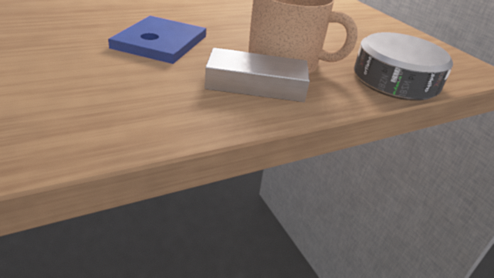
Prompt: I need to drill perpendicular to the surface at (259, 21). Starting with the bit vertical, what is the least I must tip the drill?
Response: 89 deg

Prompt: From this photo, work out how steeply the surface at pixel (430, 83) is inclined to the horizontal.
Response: 90 deg

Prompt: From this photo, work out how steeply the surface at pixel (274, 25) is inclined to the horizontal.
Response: 90 deg

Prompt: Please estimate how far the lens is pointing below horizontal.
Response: 36 deg

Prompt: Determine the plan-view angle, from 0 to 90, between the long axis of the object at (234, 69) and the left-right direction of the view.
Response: 5 deg

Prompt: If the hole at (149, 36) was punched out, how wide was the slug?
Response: 1.8 cm

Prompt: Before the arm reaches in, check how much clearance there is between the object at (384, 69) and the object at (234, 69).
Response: 5.5 cm

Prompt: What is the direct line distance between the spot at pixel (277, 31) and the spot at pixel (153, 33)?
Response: 13.1 cm

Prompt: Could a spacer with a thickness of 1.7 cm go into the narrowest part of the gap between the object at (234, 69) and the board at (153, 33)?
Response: Yes

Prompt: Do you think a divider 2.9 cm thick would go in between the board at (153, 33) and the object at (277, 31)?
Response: Yes

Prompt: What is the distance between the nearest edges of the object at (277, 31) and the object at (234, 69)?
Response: 0.6 cm

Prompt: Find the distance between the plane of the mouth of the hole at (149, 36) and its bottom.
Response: 0.5 cm

